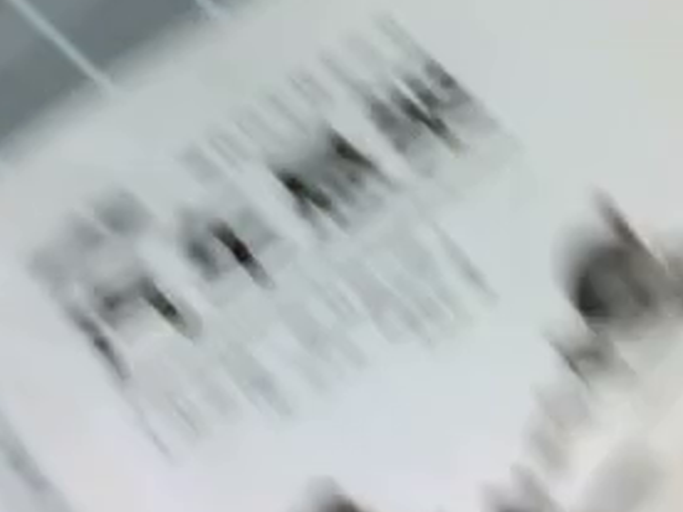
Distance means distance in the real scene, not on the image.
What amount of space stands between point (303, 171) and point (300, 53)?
0.032 metres

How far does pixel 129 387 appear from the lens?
0.328 metres

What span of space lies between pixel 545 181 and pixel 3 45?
0.206m

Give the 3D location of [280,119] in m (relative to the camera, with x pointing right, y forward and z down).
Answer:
(-0.014, 0.346, -0.031)

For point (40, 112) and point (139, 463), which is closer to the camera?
point (139, 463)

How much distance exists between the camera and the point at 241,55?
35.8 centimetres

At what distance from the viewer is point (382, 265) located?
1.070ft

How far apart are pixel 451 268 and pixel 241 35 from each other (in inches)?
3.17

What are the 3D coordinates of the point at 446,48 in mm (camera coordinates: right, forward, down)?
(24, 344, -47)

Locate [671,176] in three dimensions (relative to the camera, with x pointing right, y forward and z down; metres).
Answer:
(0.071, 0.318, -0.017)

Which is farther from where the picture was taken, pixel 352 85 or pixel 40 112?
pixel 40 112

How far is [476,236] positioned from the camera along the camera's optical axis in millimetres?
323

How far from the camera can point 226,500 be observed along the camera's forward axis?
313mm

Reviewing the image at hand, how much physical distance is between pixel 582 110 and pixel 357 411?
8.3 cm

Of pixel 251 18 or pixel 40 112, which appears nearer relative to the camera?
pixel 251 18

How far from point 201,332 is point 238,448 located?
28 mm

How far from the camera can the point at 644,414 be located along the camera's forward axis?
29.8 cm

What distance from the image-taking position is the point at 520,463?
29.9cm

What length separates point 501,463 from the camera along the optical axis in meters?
0.300

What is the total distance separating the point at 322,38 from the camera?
0.352m

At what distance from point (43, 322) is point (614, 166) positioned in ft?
0.428
